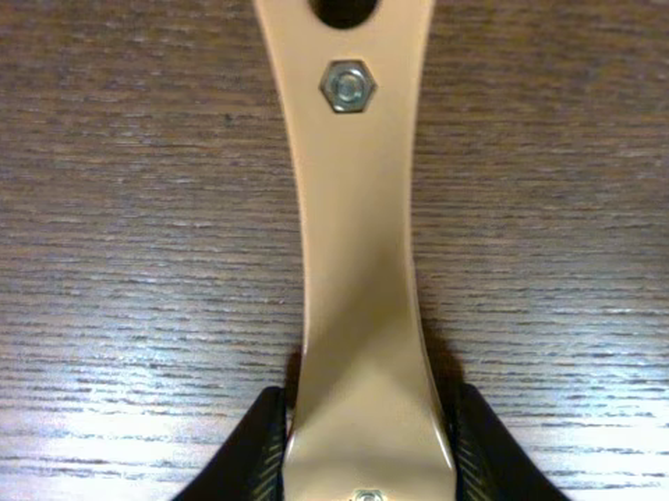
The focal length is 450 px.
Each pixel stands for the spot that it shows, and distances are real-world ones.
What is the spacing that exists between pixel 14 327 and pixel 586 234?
12.1 centimetres

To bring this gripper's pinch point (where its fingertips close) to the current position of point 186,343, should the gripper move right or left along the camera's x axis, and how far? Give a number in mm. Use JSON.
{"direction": "left", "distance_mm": 39}

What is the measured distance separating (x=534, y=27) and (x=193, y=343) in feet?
0.29

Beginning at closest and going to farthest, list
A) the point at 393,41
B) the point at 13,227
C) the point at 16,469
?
1. the point at 393,41
2. the point at 13,227
3. the point at 16,469

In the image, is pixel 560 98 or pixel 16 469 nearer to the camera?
pixel 560 98

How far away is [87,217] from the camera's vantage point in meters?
0.09

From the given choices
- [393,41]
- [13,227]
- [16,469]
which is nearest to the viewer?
[393,41]

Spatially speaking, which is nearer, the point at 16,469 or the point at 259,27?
the point at 259,27

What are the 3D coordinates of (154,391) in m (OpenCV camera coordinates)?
(-0.040, 0.032, 0.105)

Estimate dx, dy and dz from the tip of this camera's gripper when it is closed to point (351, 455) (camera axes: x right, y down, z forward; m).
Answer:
(-0.004, 0.004, -0.011)

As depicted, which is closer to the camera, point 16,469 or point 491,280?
point 491,280

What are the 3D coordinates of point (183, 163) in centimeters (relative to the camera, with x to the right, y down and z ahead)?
(-2.8, -1.6, 8.8)

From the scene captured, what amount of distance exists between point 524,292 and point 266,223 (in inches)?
2.05

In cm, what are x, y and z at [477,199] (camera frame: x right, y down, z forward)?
(2.7, -0.9, 8.2)

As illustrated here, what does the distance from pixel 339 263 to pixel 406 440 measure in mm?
35

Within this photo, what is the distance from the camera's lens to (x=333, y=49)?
72mm

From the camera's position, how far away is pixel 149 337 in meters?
0.10

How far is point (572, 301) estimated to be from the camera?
0.279 feet

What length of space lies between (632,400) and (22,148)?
0.434 ft

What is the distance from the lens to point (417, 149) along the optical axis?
0.08 m

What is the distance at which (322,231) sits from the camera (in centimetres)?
8.0

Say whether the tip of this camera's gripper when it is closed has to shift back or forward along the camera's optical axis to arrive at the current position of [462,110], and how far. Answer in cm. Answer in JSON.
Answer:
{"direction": "back", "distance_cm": 1.7}

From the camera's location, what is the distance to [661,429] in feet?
0.30

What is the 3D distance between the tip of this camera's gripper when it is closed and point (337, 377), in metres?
0.02

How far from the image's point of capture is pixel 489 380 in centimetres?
9.3

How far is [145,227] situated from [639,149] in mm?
94

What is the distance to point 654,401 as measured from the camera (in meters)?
0.09
